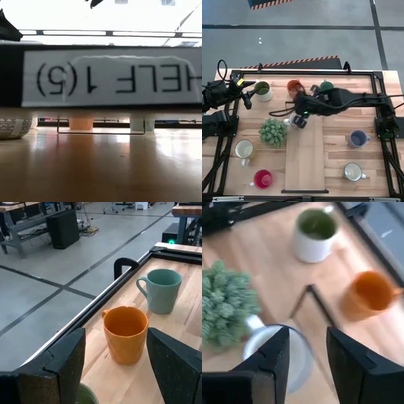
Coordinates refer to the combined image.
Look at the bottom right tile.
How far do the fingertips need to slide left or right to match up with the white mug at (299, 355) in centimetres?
left: 0.2 cm
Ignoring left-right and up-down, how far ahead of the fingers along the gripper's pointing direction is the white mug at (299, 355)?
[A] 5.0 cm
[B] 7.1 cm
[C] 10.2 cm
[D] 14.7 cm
C
